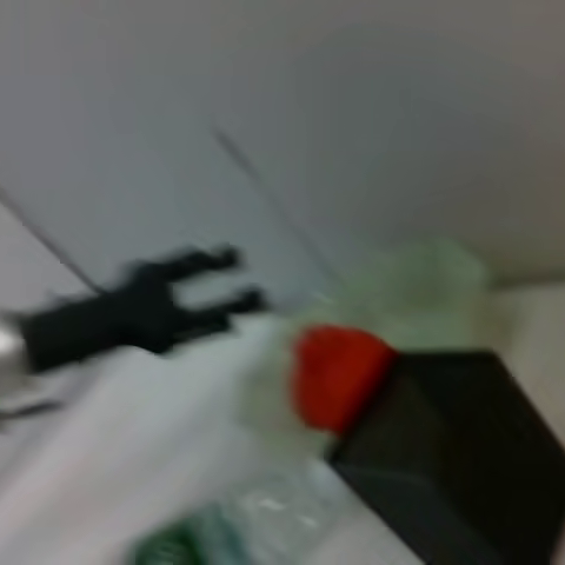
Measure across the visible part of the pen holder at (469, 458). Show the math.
Actual span ≈ 10.1 cm
Opposite edges: (398, 535), (531, 403)
Apparent span = √((531 - 398)² + (535 - 403)²) = 187 px
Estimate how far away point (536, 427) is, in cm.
35.3
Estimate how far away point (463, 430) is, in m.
0.33
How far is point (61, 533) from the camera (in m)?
0.70
